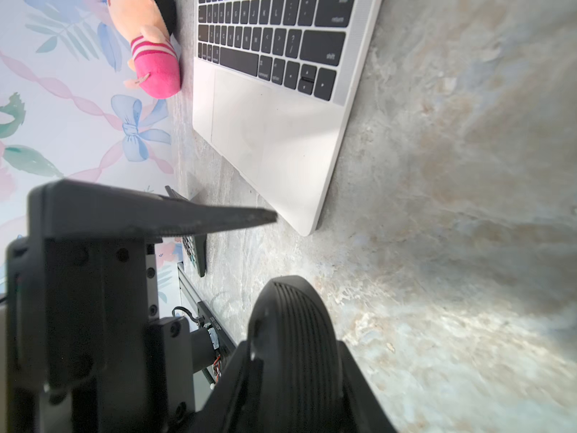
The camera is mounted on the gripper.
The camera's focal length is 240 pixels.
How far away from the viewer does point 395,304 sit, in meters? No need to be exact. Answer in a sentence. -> In camera coordinates, point 395,304 has a depth of 0.15 meters.
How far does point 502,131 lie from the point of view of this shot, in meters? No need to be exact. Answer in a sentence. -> Relative to the camera, point 502,131 sits at a depth of 0.10 meters.
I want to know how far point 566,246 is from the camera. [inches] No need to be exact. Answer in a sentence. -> From the lens, point 566,246 is about 3 inches away.
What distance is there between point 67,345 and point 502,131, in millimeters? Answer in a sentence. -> The direct distance between point 67,345 and point 502,131 works out to 186 millimeters.
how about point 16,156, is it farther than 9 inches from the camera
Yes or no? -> yes
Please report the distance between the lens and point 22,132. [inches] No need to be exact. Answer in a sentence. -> The depth of point 22,132 is 19 inches.
